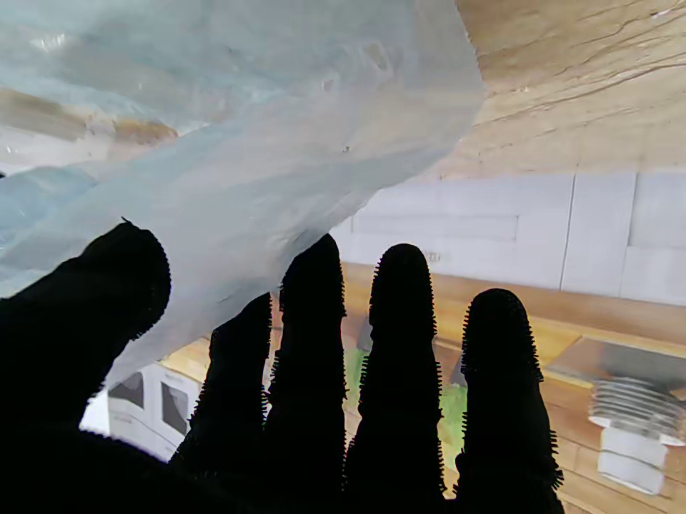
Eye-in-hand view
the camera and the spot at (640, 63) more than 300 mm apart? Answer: No.
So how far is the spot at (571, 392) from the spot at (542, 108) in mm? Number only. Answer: 290
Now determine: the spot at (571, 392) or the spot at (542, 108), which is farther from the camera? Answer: spot at (571, 392)
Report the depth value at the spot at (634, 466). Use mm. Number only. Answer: 354
